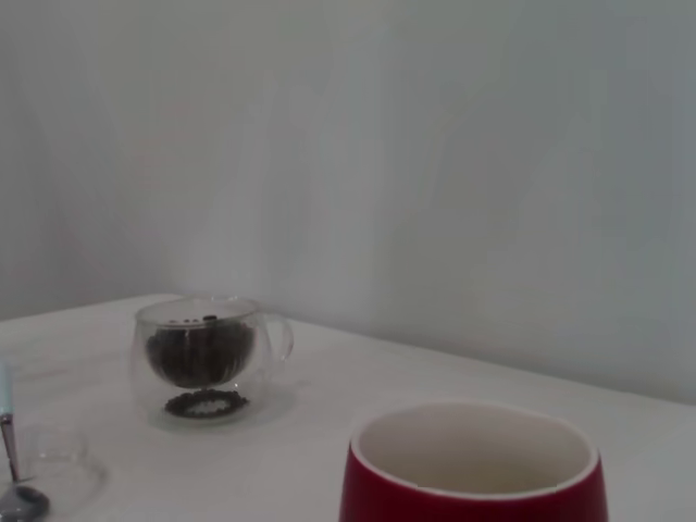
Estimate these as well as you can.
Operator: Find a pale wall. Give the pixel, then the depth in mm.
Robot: [435, 163], 625 millimeters
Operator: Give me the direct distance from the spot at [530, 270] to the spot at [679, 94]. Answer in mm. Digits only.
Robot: 184
